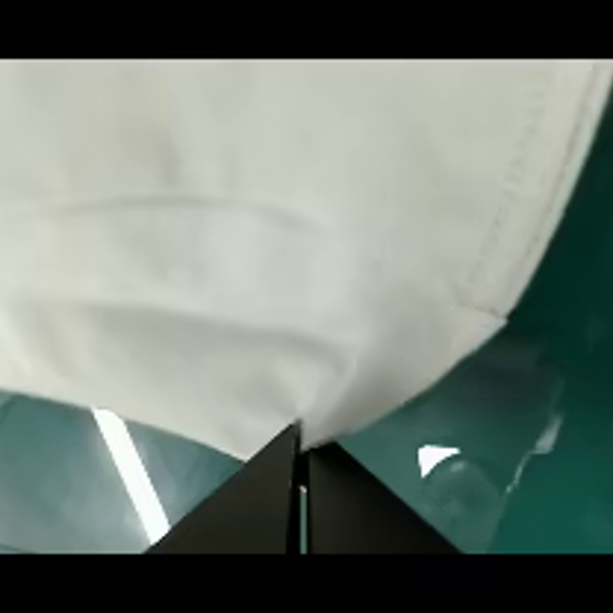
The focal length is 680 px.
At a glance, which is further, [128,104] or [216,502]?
[128,104]

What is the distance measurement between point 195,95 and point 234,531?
0.101 m

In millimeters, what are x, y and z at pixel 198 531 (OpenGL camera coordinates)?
(-18, -37, -108)

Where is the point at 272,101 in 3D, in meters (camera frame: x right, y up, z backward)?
(-0.008, 0.046, -0.156)

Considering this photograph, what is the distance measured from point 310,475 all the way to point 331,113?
79mm

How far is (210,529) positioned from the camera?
10.9cm

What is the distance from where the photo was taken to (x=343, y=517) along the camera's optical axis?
11.4 centimetres

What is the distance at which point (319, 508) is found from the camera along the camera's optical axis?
119 mm

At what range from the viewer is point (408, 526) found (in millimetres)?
110

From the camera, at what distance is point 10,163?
18.0 cm

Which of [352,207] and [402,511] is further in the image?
[352,207]

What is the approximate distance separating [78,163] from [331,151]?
2.69 inches

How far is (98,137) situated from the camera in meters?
0.171

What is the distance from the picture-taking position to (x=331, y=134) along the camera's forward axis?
155 millimetres

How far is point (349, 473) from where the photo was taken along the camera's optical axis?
132mm

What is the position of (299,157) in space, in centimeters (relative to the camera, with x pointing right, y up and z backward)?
(-0.2, 3.5, -16.0)

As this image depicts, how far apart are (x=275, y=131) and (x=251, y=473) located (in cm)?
7.8

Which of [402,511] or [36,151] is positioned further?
[36,151]

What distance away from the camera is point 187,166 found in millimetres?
168
